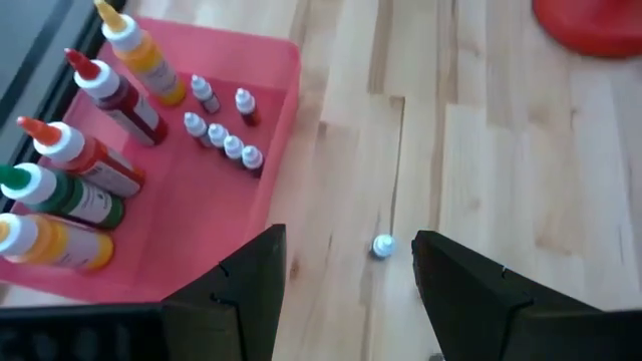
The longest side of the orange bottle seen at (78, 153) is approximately 4.5 inches.
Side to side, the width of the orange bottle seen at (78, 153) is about 1.2 inches.
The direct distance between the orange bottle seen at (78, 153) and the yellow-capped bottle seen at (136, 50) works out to 4.1 inches.
